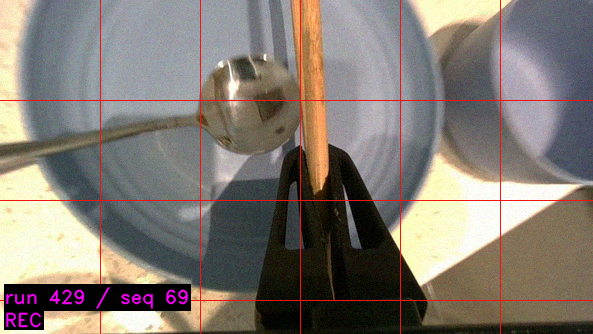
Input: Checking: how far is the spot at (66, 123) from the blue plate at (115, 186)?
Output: About 3.7 cm.
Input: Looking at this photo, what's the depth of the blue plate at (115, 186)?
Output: About 15.0 cm.
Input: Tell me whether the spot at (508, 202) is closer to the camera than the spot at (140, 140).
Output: No.
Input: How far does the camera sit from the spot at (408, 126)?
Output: About 18.6 cm.
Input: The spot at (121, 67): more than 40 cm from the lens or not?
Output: No.
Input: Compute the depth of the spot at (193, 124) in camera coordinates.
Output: About 16.6 cm.
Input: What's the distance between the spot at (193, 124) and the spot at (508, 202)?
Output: About 22.7 cm.
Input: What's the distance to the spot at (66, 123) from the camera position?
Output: About 14.6 cm.
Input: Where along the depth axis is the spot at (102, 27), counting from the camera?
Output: About 15.9 cm.
